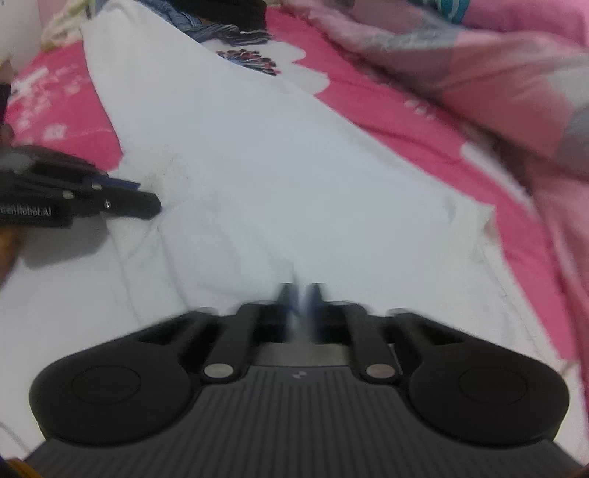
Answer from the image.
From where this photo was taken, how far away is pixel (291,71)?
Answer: About 11.1 in
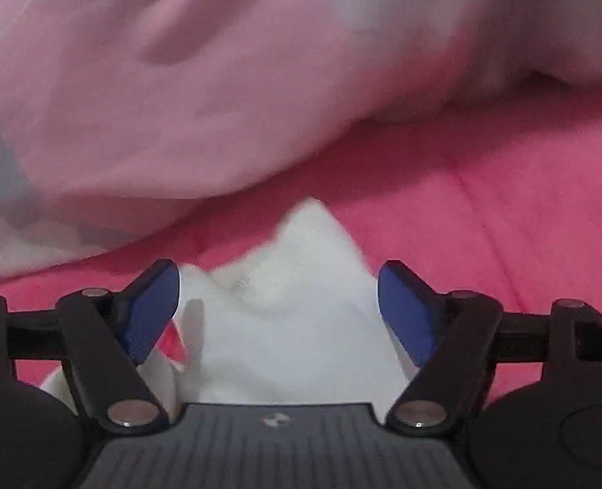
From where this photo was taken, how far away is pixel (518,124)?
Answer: About 8.1 in
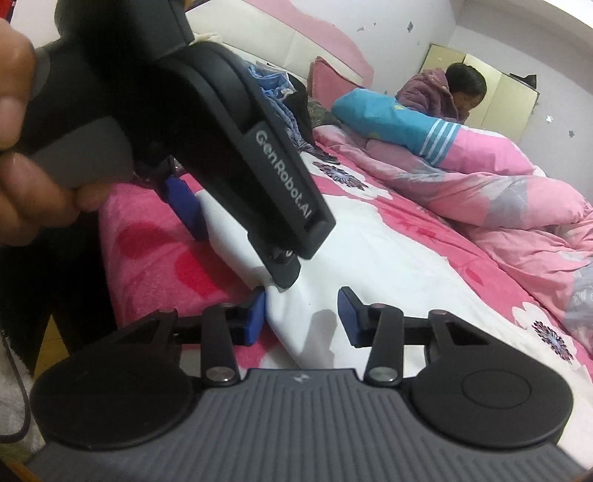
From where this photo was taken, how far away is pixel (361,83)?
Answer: About 57.4 in
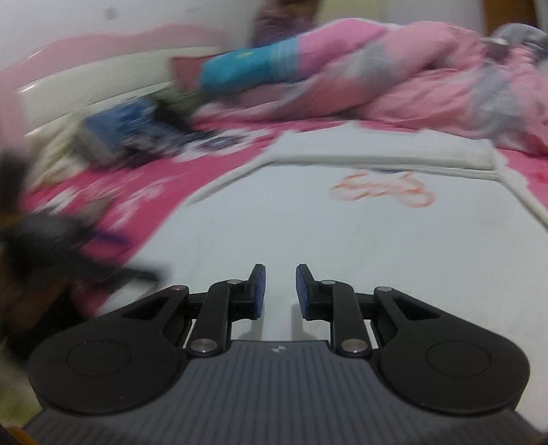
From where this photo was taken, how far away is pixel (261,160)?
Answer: About 17.5 in
